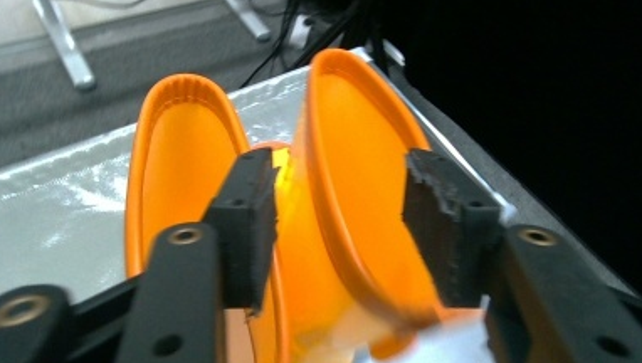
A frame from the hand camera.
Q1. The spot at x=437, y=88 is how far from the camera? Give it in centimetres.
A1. 138.4 cm.

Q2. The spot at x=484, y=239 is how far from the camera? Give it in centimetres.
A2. 8.1 cm.

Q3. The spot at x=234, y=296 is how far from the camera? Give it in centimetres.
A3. 8.1 cm.

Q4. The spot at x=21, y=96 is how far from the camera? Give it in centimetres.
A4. 115.4 cm.

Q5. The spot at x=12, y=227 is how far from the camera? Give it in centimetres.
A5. 26.5 cm.

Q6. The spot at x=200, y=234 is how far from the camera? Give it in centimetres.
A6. 7.4 cm.

